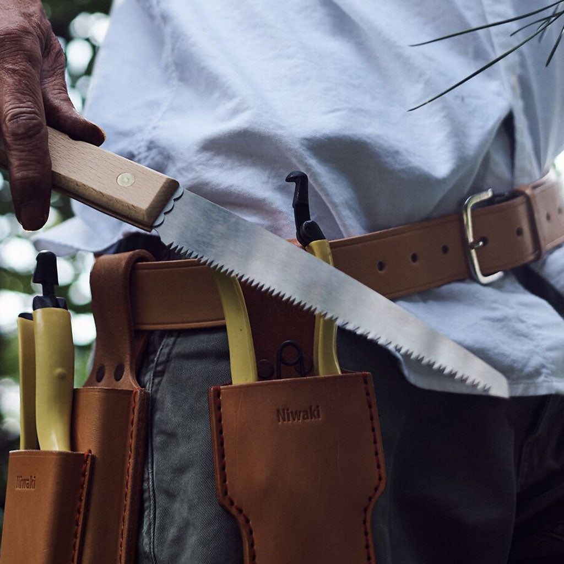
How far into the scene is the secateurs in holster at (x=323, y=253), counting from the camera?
58.7 centimeters

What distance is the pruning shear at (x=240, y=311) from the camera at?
58.5 centimeters

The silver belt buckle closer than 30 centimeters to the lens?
No

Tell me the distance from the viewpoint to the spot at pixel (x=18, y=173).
55.1 centimeters

